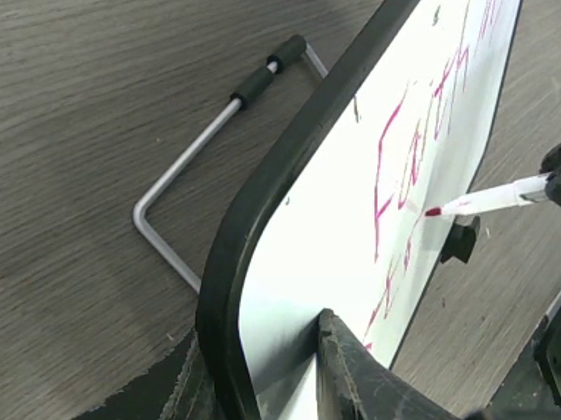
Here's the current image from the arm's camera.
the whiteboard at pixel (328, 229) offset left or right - 0.5 inches right
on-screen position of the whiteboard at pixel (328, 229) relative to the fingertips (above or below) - above
